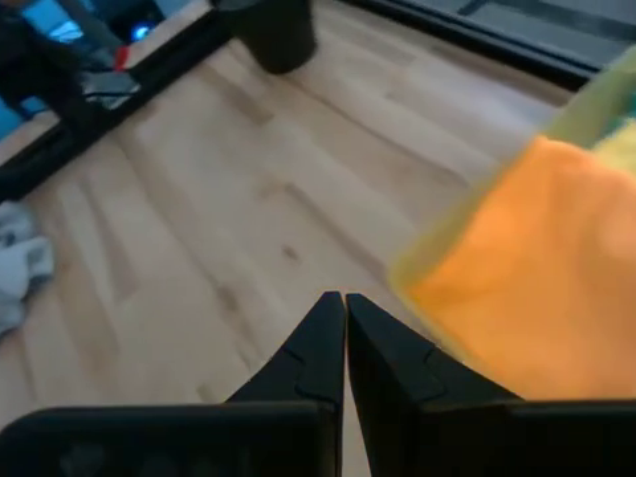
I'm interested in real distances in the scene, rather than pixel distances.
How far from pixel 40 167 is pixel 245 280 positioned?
15.06 inches

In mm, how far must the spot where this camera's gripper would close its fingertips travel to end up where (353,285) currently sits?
237

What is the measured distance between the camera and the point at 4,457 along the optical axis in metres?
0.034

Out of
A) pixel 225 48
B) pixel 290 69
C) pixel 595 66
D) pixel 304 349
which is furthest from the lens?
pixel 225 48

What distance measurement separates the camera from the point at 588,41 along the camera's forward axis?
0.386 metres

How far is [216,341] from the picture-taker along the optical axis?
35.7cm

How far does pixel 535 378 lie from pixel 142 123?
540 millimetres

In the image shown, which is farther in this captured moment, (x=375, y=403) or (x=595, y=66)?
(x=595, y=66)

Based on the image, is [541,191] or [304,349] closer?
[304,349]

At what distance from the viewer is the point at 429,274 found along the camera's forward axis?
268 mm

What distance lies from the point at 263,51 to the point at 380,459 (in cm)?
50.2

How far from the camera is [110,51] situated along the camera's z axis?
597mm

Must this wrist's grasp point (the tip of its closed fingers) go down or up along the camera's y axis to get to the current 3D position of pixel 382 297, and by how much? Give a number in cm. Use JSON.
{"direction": "down", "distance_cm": 2.6}

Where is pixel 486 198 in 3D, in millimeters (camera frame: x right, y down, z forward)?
(106, -25, 272)

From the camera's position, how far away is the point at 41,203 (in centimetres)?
54.9

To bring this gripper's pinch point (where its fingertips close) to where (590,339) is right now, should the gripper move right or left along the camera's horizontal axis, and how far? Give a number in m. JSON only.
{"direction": "right", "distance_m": 0.150}

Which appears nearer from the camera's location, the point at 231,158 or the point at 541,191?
the point at 541,191

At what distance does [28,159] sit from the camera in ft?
1.922

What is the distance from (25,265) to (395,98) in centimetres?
42.0

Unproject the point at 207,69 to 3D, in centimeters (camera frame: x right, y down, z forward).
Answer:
(-15.4, -23.5, 59.4)

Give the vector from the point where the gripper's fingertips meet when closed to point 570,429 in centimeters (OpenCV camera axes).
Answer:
(1.2, -0.3, -7.4)

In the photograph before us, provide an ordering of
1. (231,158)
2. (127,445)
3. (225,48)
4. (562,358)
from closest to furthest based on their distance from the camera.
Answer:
(127,445), (562,358), (231,158), (225,48)

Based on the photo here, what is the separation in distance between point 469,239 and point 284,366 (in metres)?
0.223

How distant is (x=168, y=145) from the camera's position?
0.527 meters

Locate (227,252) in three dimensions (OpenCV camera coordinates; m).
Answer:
(-0.086, 0.013, 0.405)

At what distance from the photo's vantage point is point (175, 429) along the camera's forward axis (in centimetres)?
3.4

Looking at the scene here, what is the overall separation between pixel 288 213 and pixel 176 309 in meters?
0.134
